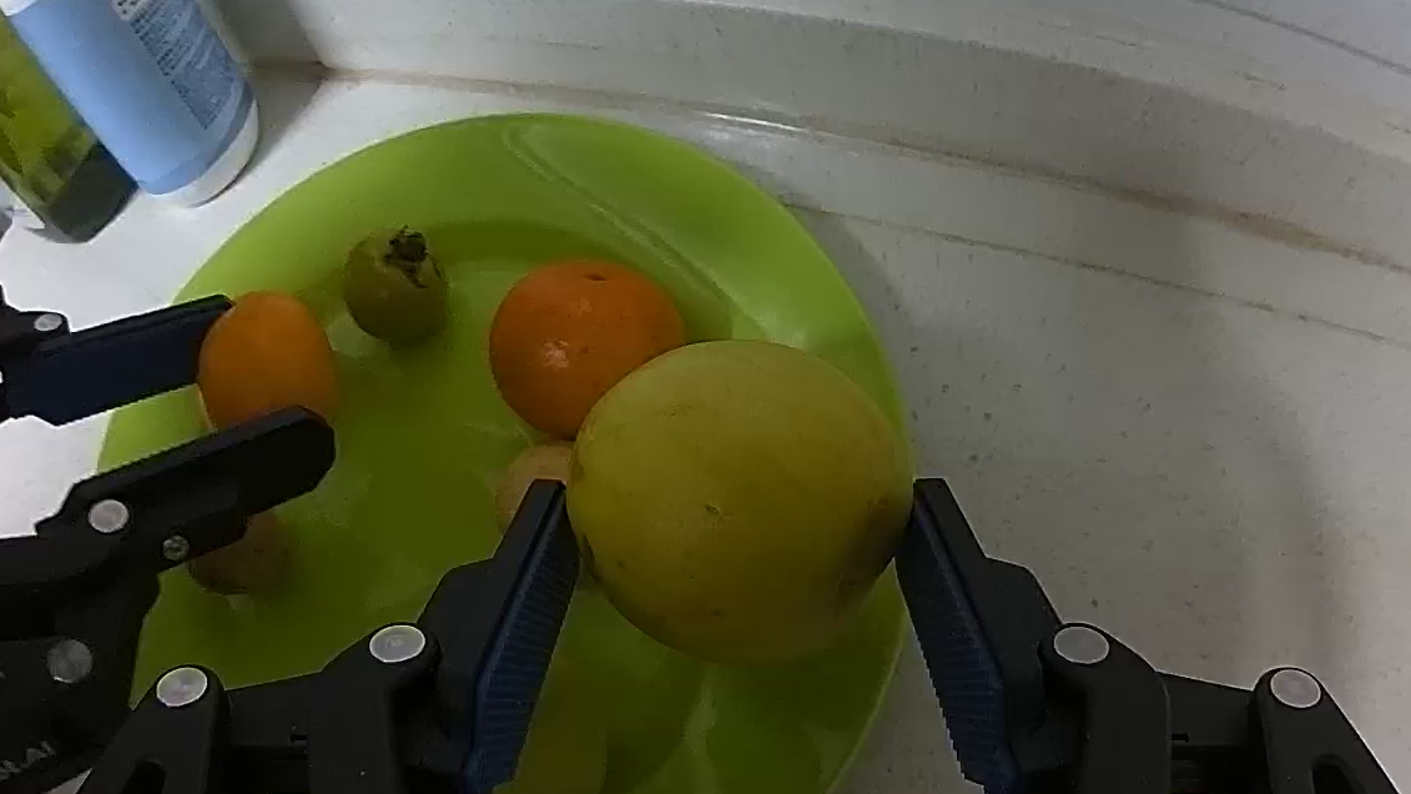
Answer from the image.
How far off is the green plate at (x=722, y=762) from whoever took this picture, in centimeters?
12.5

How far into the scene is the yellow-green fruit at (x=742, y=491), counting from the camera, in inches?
3.7

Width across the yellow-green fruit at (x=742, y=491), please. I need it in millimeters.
46

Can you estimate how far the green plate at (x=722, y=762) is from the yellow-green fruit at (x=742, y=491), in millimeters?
71

